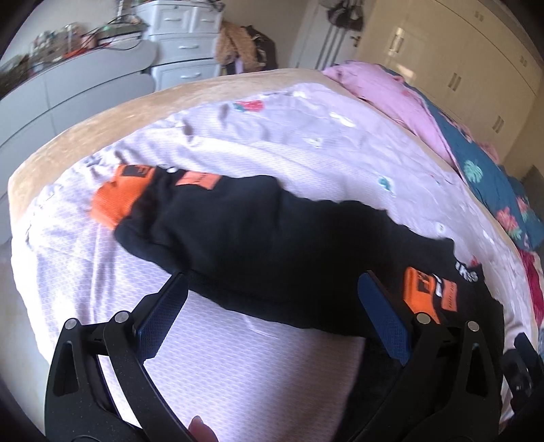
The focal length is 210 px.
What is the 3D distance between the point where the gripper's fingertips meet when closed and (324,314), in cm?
6.6

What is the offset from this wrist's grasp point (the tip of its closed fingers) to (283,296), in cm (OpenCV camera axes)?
(1.0, 2.9, 2.8)

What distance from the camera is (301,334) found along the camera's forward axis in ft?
0.483

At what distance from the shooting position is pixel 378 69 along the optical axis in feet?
3.005

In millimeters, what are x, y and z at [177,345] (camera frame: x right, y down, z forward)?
(-68, 93, 119)

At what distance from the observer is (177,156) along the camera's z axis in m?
0.240

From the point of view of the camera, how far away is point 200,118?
0.953 feet

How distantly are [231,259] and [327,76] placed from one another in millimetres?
1319

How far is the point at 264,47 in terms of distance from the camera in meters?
1.547

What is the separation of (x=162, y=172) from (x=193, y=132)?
4.04 inches

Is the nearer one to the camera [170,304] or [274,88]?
[170,304]

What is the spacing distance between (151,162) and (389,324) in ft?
0.892

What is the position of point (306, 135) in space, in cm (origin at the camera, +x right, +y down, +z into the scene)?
(6.1, -14.5, 35.0)

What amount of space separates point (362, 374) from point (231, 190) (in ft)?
0.694

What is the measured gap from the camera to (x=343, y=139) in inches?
15.43

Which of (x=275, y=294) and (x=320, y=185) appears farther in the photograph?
(x=320, y=185)

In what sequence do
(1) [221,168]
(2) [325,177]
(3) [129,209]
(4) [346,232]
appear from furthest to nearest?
(2) [325,177] → (1) [221,168] → (4) [346,232] → (3) [129,209]

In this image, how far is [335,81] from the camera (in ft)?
3.290

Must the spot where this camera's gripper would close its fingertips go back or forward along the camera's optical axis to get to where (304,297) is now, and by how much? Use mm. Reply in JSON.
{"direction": "forward", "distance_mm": 30}

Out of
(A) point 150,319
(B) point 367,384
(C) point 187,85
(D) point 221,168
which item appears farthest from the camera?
(C) point 187,85

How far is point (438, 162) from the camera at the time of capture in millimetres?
664

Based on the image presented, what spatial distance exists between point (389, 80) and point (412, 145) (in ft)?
2.231

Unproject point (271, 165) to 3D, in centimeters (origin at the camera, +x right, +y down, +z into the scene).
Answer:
(-0.1, -6.5, 26.3)

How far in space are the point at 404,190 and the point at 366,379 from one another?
0.341 metres

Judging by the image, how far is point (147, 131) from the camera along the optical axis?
0.788 feet

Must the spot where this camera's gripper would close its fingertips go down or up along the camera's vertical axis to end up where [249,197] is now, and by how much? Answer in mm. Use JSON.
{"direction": "up", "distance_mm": 53}
